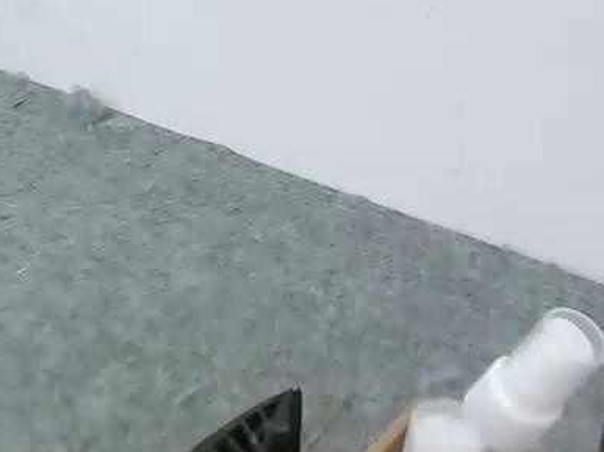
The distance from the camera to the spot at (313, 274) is 15.5in.
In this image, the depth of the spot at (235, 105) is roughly 18.9in.
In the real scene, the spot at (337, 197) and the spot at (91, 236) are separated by 5.7in, point to point.
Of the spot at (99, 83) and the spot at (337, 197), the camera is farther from the spot at (99, 83).
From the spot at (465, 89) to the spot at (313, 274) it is 5.3in.
